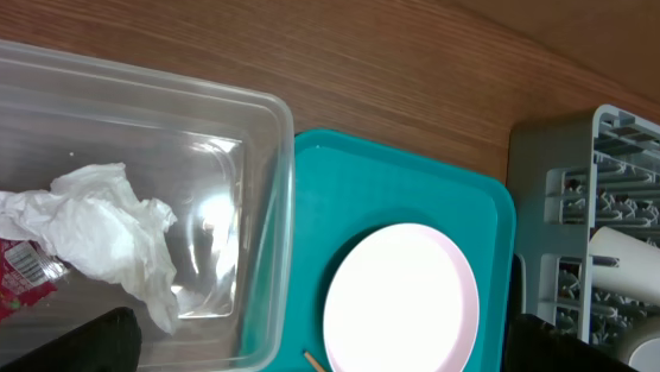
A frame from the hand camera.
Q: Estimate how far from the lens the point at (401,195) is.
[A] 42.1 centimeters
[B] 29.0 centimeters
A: A
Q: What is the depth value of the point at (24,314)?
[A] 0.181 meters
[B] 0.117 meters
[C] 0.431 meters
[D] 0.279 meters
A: D
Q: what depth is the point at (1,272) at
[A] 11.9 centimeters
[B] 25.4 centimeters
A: B
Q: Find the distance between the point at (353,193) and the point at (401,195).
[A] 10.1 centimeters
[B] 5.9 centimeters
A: B
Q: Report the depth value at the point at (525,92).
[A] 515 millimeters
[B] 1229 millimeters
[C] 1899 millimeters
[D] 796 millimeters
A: A
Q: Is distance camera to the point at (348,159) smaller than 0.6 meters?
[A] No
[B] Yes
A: B
